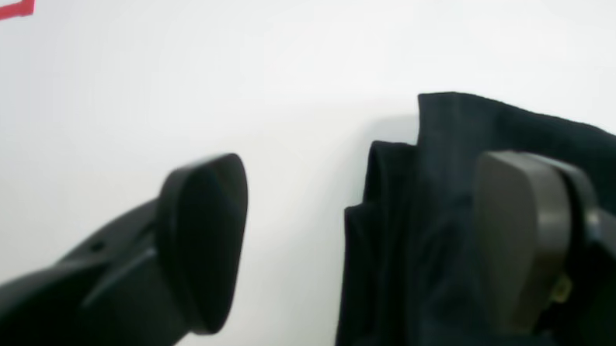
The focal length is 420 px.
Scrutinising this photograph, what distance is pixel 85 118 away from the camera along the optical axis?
0.280m

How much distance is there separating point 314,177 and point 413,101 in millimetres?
60

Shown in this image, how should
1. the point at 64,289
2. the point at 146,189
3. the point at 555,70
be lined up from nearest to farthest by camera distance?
the point at 64,289
the point at 555,70
the point at 146,189

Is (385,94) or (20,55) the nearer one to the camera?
(385,94)

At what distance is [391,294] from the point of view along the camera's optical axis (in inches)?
6.64

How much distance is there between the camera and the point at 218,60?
0.249 meters

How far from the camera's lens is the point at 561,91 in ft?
0.568

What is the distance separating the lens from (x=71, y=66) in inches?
11.59

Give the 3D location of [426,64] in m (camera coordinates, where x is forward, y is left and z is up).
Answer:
(0.199, -0.057, 0.052)

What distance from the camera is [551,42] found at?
178mm

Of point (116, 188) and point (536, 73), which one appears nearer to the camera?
point (536, 73)

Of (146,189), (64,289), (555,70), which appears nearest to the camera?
(64,289)

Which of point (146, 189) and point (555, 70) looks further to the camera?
point (146, 189)

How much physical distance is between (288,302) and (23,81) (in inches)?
9.26

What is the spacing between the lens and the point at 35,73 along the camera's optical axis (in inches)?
12.01

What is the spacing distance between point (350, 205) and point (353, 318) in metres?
0.053

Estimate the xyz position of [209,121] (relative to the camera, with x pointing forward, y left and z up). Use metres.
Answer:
(0.243, 0.052, 0.027)

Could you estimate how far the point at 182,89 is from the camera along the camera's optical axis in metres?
0.256

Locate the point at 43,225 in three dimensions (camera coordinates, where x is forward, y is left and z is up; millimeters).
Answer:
(274, 154, -32)

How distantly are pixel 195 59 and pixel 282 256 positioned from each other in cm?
12.5

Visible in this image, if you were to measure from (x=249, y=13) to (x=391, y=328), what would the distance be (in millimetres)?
184

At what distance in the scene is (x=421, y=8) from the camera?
0.676ft
